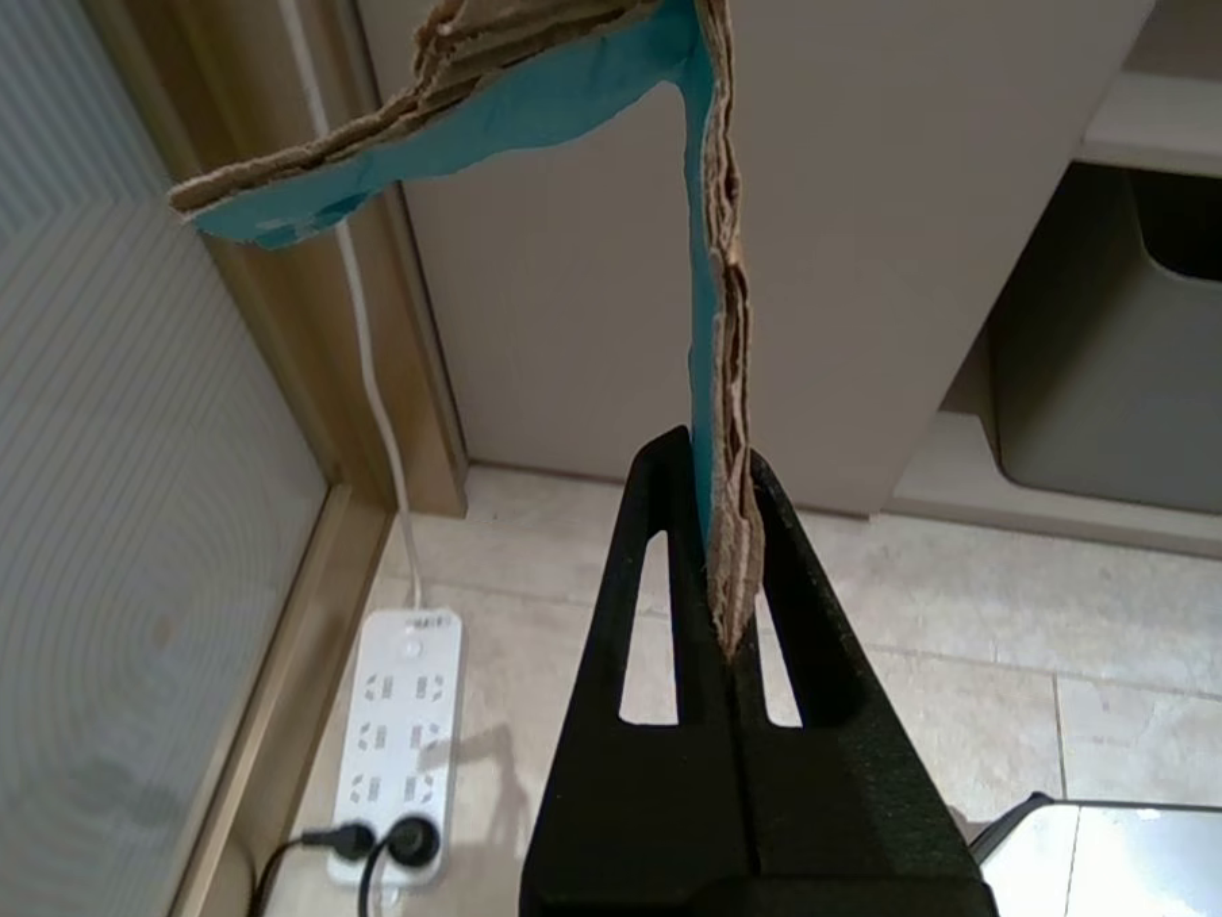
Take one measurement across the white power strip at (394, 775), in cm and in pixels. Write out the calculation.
True size ≈ 22.1 cm
Edges: (387, 887), (405, 610)
Size in the image = √((405 - 387)² + (887 - 610)²) = 278 px
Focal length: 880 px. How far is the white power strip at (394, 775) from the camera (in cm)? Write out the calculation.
Distance from the camera = focal length × true size / size in the image = 880 × 22.1 / 278 = 70.0 cm
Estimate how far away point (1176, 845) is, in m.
0.482
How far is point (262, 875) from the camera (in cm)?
66.9
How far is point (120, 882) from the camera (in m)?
0.512
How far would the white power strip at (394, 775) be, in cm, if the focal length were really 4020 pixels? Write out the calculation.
Distance from the camera = focal length × true size / size in the image = 4020 × 22.1 / 278 = 319.6 cm
